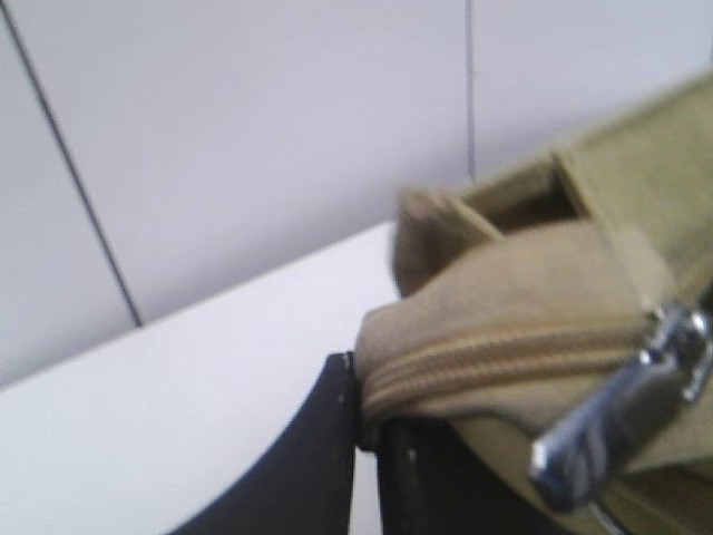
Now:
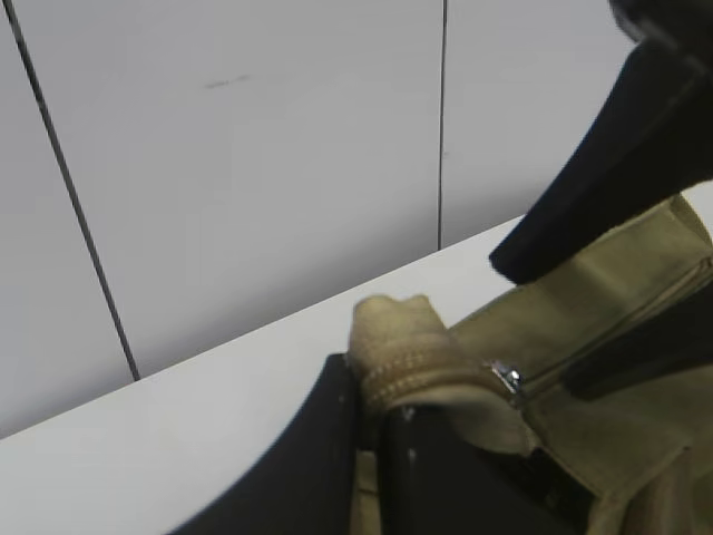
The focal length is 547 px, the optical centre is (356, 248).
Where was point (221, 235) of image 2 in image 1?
[226, 158]
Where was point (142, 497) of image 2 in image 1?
[142, 448]
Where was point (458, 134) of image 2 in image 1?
[490, 49]
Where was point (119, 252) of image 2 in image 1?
[108, 172]
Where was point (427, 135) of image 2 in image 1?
[456, 48]
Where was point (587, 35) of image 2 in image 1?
out of view
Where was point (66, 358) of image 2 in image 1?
[52, 299]
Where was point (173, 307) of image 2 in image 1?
[174, 242]
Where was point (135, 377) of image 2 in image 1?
[137, 321]
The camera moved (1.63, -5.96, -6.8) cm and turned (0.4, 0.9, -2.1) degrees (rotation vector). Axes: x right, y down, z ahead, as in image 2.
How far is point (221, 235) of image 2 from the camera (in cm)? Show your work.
Same point in image 1: (226, 158)
Lens distortion: small
Without the rotation = (226, 158) rotated by (-0.4, -0.9, 2.1) degrees = (220, 157)
Disparity in y = 157 − 235 = -78 px
Pixels from centre = 157 − 248 = -91 px
Depth = (focal length × move down − pixels from centre × move ahead) / disparity = (547 × (-5.96) − (-91) × (-6.8)) / (-78) = (-3260.12 − 618.8) / (-78) = -3878.92 / (-78) = 49.7 cm
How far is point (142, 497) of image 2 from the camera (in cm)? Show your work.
Same point in image 1: (142, 448)
Lens distortion: small
Without the rotation = (142, 448) rotated by (-0.4, -0.9, 2.1) degrees = (124, 445)
Disparity in y = 445 − 497 = -52 px
Pixels from centre = 445 − 248 = 197 px
Depth = (focal length × move down − pixels from centre × move ahead) / disparity = (547 × (-5.96) − 197 × (-6.8)) / (-52) = (-3260.12 − (-1339.6)) / (-52) = -1920.52 / (-52) = 36.9 cm
